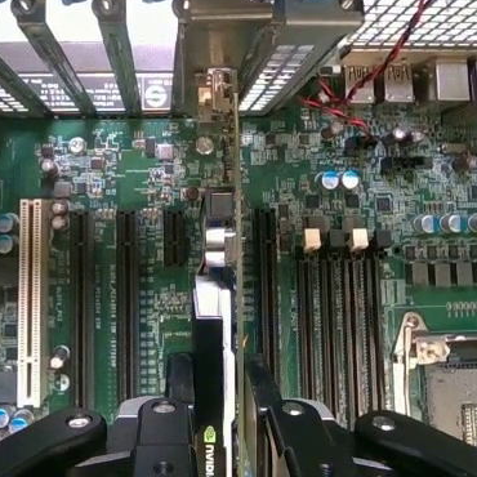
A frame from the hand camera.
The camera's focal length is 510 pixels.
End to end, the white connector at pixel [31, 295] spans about 8.6 cm.
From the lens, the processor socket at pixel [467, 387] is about 22.5 cm away.
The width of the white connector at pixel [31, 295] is 1.3 cm.
